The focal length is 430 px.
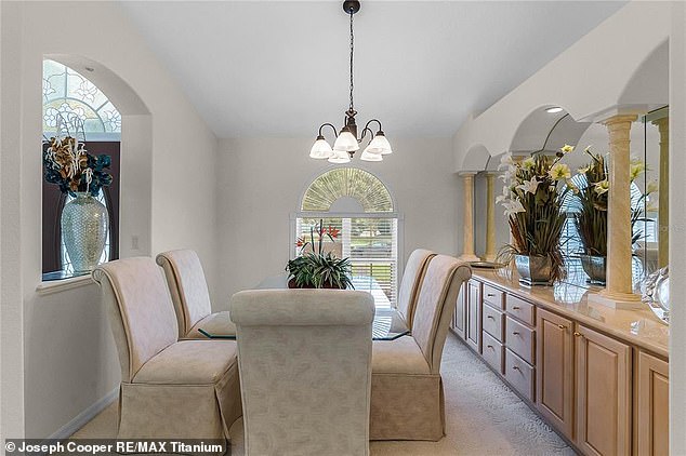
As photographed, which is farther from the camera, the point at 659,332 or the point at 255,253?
the point at 255,253

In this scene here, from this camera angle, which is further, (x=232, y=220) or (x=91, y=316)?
(x=232, y=220)

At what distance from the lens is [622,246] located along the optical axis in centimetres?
244

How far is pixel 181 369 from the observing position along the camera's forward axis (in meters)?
2.33

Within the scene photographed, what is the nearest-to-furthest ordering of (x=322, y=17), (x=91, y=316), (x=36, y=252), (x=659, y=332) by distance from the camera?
(x=659, y=332) < (x=36, y=252) < (x=91, y=316) < (x=322, y=17)

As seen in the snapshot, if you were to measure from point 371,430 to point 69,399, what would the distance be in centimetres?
183

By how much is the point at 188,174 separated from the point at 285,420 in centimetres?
310

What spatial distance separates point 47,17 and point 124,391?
83.9 inches

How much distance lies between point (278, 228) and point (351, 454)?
11.8ft

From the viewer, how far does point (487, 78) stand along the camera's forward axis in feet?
13.4

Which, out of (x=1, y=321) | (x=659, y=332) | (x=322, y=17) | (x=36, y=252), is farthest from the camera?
(x=322, y=17)

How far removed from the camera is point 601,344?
2033 mm

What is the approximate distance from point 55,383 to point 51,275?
0.73 metres

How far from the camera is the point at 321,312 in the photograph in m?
1.80

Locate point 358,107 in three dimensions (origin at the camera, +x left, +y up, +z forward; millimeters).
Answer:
(-172, 1325, 4676)

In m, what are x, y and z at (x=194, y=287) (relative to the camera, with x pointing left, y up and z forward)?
(1.16, -0.47, 3.31)

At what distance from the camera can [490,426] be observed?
8.96 feet

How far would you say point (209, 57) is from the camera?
12.4 feet

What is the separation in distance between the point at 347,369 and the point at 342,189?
12.0 ft

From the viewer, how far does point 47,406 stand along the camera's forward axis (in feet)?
7.78

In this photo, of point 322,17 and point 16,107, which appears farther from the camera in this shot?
point 322,17

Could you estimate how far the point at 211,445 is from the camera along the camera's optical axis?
2.31 meters

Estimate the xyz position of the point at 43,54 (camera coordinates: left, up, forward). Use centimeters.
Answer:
(173, 100, 246)
